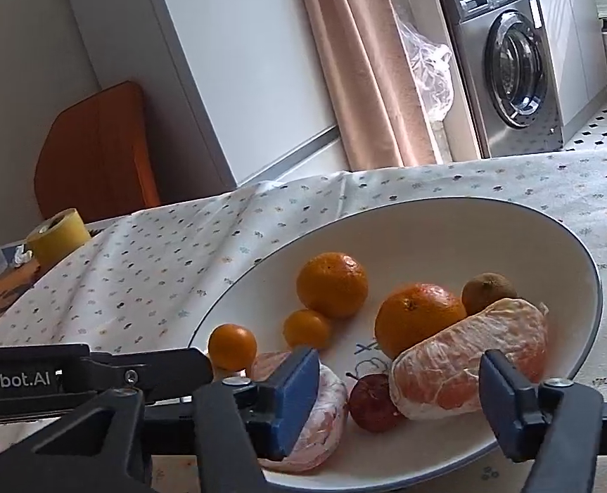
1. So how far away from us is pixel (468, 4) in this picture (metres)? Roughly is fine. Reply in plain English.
1.5m from the camera.
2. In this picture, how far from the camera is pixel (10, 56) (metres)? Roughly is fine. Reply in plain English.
It's about 1.2m away.
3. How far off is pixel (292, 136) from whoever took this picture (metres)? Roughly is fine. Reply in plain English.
I'd say 1.2m.
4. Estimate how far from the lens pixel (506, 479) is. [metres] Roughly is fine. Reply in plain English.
I'd estimate 0.2m.
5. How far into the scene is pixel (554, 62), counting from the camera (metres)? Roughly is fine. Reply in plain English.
I'd estimate 1.9m.
